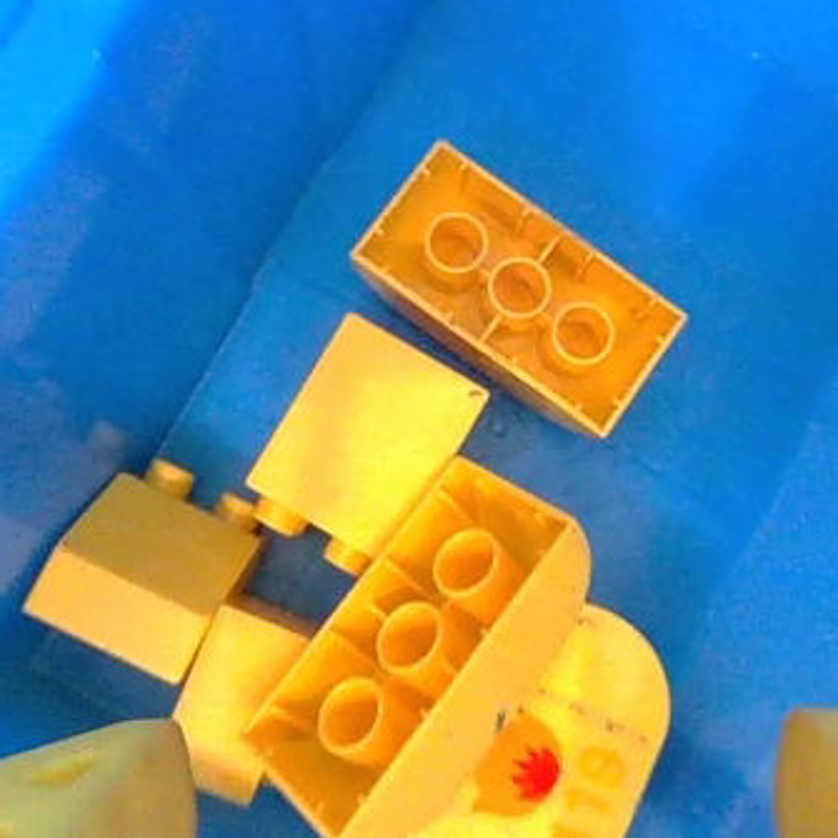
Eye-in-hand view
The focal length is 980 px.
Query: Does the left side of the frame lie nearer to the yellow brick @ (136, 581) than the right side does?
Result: yes
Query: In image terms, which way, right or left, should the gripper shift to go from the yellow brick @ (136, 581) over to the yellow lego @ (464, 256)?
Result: right
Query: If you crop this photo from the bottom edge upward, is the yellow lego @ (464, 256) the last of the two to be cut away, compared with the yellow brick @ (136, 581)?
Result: yes
